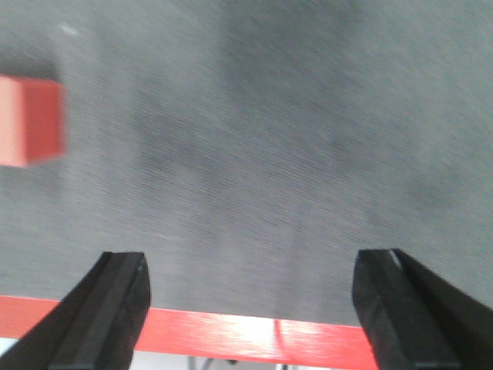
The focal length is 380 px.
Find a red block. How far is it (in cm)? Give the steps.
Position in the image: (29, 121)
Endpoints: (32, 79), (32, 163)
Apparent size = 163 - 79 = 84 px
True size ≈ 3.6 cm
Distance from the camera = focal length · true size / apparent size = 380 · 3.6 / 84 = 16.3 cm
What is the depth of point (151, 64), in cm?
17.6
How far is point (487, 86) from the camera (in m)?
0.163
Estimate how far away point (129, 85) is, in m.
0.179
